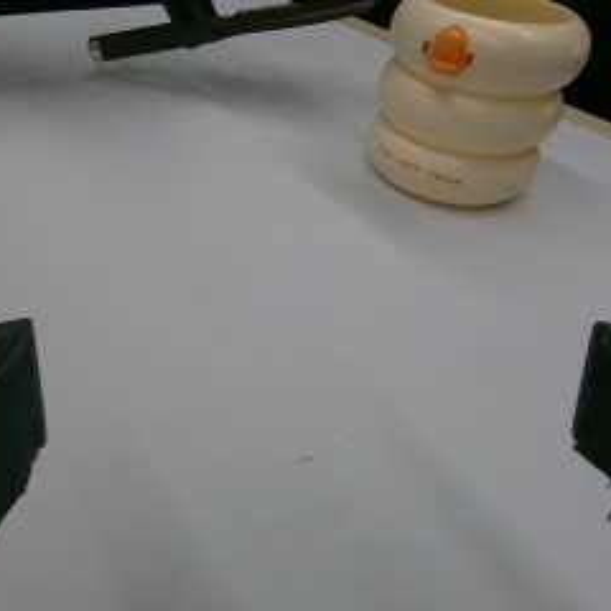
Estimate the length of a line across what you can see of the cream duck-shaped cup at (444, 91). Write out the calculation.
True span: about 9.6 cm
Edges: (380, 79), (560, 114)
Span in the image = sqrt((560 - 380)^2 + (114 - 79)^2) = 183 px
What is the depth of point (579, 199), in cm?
34.0
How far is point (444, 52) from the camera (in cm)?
26.6
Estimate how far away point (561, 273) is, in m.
0.280
